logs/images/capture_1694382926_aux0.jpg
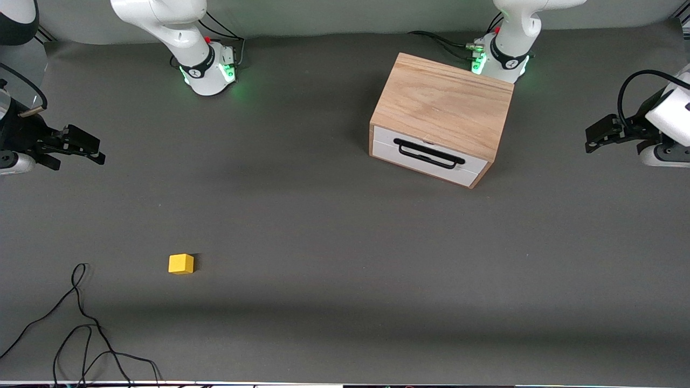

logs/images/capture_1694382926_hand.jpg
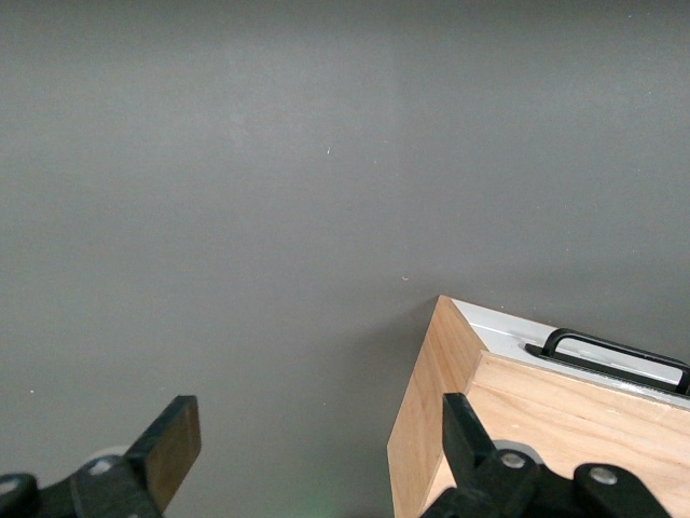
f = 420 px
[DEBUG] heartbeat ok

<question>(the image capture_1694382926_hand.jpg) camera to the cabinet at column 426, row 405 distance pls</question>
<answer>51.8 centimetres</answer>
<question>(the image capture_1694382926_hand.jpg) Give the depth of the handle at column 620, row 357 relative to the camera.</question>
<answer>48.3 centimetres</answer>
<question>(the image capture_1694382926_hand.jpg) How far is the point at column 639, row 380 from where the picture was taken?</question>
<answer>45.0 centimetres</answer>
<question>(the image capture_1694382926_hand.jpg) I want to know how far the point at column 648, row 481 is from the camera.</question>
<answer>41.5 centimetres</answer>
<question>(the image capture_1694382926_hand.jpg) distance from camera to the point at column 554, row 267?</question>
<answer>59.0 centimetres</answer>
